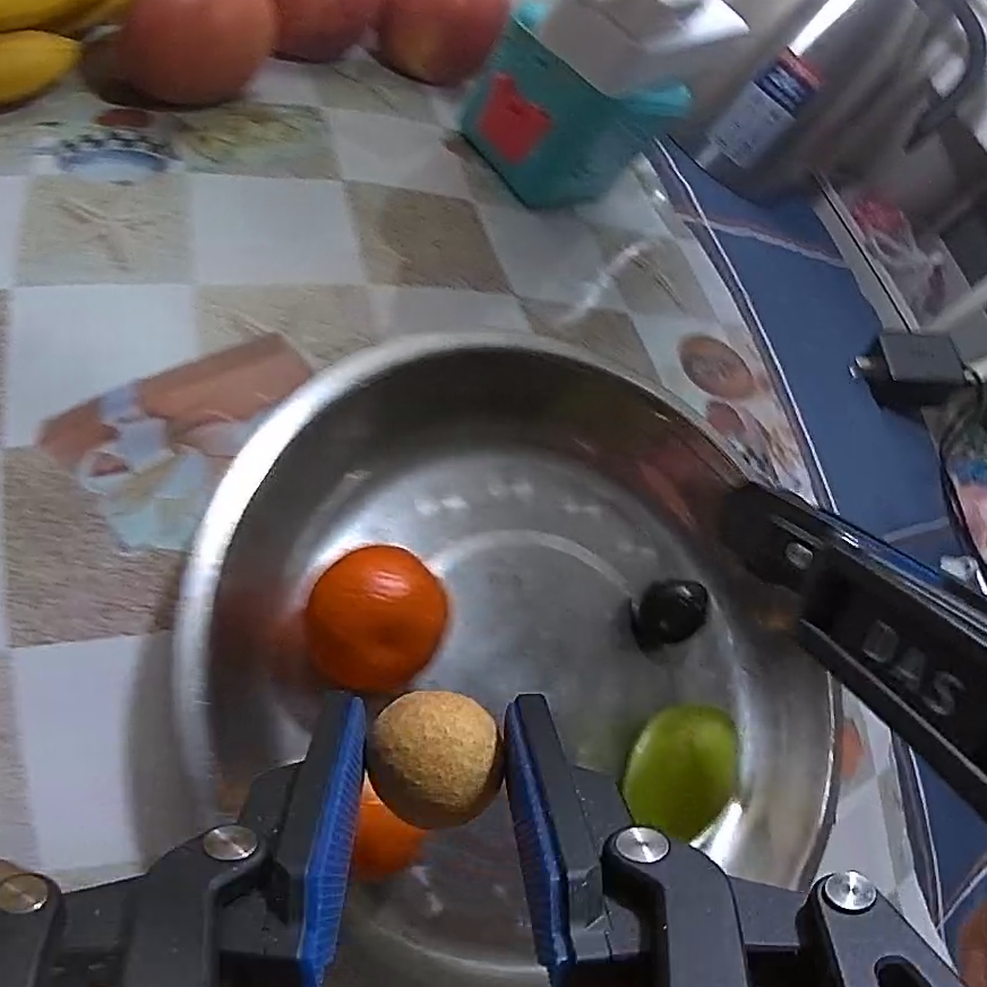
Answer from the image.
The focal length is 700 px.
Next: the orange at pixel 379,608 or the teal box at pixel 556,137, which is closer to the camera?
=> the orange
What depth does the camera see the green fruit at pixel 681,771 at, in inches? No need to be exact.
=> about 8 inches
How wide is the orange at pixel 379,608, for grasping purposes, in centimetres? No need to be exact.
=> about 4 centimetres
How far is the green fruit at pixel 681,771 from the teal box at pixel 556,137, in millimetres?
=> about 268 millimetres
